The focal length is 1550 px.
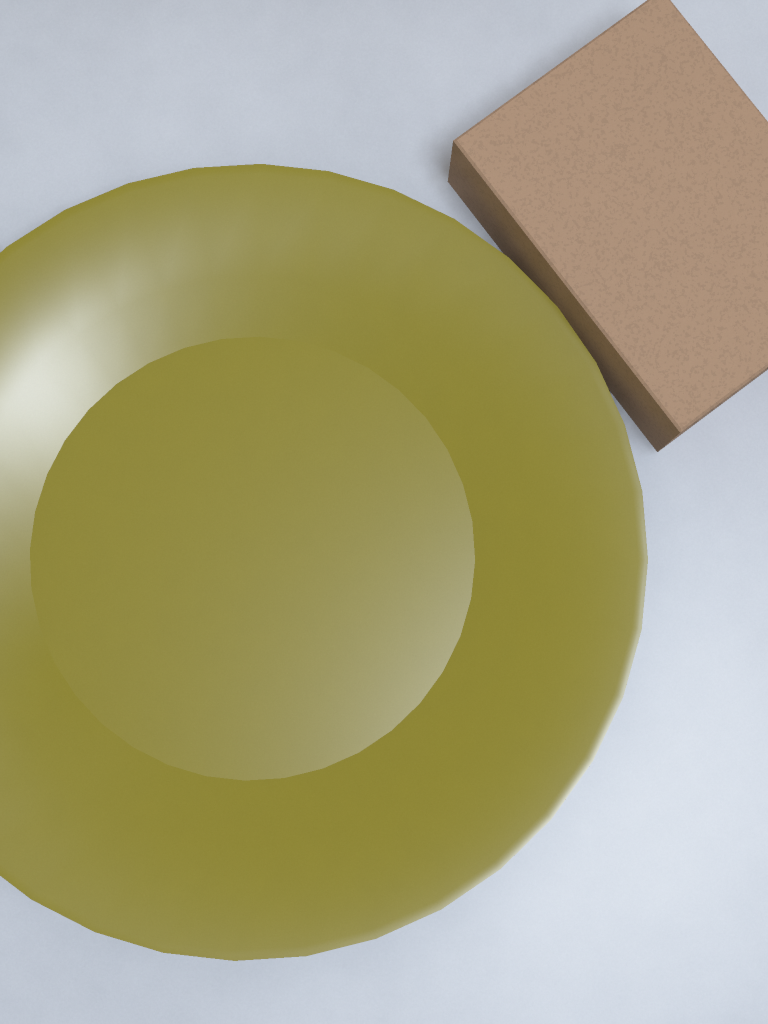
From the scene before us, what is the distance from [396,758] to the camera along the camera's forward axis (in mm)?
469

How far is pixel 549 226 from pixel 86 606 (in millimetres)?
181

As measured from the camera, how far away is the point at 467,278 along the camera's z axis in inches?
18.73

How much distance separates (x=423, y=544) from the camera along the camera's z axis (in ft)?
1.570

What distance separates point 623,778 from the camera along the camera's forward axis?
0.475 metres

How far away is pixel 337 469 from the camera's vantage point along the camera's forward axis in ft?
1.579

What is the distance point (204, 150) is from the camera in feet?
1.630

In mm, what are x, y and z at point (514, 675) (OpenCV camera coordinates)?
(39, 49, 468)

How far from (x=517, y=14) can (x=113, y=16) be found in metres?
0.131

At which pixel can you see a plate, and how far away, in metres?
[294, 561], 0.478 metres

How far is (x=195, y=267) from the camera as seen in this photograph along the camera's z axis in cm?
48.1

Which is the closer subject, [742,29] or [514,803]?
[514,803]

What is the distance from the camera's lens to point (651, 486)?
485mm

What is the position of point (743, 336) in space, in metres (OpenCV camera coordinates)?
(0.104, -0.051, 0.451)

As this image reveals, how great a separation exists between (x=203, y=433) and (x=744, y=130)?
18.7 cm

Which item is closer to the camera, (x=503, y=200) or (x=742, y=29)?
(x=503, y=200)

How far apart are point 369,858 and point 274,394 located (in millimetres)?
144
